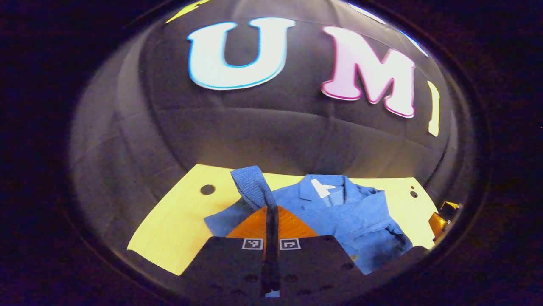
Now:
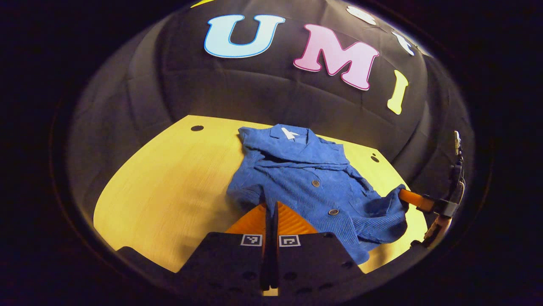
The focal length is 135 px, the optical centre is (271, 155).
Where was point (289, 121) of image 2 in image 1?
[321, 169]
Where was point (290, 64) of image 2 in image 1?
[318, 92]
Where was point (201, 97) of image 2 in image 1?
[207, 144]
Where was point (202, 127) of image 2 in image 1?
[213, 187]
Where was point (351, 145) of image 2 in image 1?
[390, 186]
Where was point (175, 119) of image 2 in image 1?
[184, 167]
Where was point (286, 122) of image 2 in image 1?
[316, 171]
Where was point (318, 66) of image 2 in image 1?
[356, 91]
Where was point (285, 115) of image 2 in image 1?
[315, 163]
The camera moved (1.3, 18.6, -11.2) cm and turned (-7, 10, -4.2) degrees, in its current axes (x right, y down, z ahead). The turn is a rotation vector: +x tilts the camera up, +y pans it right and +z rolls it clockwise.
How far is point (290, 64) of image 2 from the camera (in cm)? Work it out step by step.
In image 1: (318, 92)
Lens distortion: too large to triangulate
Depth by eye: about 42.9 cm
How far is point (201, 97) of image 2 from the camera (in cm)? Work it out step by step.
In image 1: (207, 144)
Lens distortion: too large to triangulate
Depth by eye: about 53.6 cm
